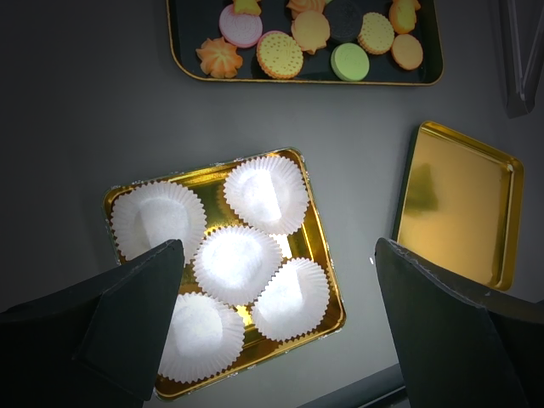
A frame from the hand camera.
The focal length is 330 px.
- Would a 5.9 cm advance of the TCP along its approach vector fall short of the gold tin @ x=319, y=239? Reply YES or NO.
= YES.
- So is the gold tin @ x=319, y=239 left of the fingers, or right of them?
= right
